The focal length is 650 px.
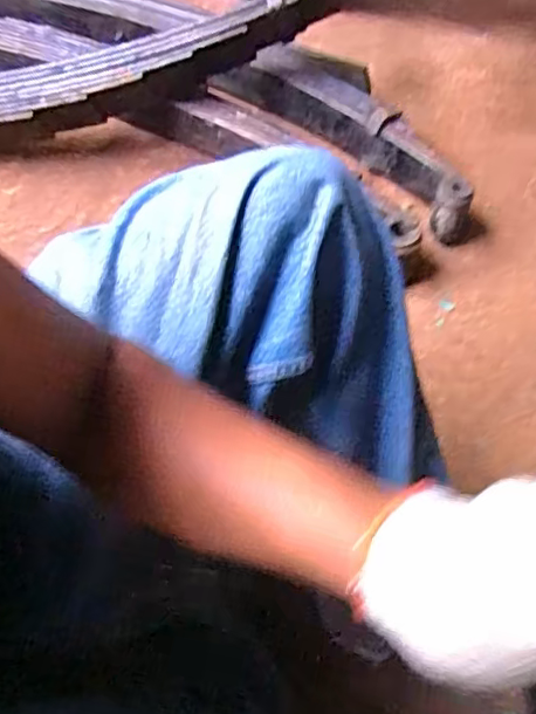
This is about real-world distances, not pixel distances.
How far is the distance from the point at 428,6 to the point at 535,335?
654 mm

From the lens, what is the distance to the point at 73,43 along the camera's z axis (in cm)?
114.8

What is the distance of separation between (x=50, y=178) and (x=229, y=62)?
13.37 inches

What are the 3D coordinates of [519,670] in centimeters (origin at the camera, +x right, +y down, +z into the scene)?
(8.0, 10.0, 19.4)

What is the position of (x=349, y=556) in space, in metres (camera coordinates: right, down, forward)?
(0.035, 0.084, 0.262)

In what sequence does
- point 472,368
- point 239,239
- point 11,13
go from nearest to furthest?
point 239,239, point 472,368, point 11,13

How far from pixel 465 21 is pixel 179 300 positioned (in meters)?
1.009

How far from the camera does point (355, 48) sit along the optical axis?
3.874 feet

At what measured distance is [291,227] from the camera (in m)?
0.442

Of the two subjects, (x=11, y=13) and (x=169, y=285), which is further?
(x=11, y=13)

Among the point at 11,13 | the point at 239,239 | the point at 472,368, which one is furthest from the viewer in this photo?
the point at 11,13

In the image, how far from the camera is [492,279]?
951 mm

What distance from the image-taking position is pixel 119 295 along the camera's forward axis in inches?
18.07

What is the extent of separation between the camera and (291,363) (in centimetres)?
44.8

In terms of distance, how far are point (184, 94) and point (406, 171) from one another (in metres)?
0.353

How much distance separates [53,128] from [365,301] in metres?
0.747

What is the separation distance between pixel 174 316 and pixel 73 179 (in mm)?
762

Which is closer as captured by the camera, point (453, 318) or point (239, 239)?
point (239, 239)

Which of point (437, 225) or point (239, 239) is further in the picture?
point (437, 225)

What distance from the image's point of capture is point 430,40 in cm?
118.7

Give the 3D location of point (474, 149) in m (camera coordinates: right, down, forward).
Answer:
(0.334, -0.322, 1.081)

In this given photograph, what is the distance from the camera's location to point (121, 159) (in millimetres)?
1128

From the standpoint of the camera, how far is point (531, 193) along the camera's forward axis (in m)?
1.014
